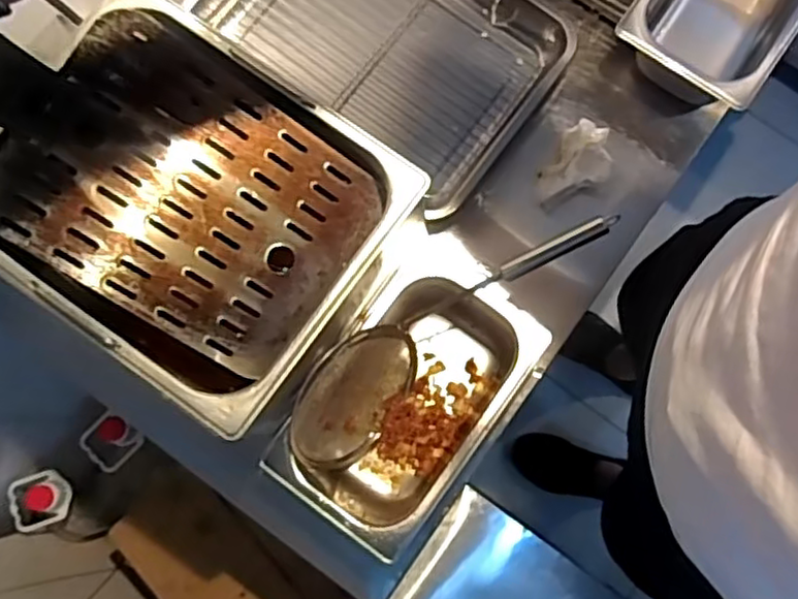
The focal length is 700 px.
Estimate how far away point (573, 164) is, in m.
0.773
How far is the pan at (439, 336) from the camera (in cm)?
71.2
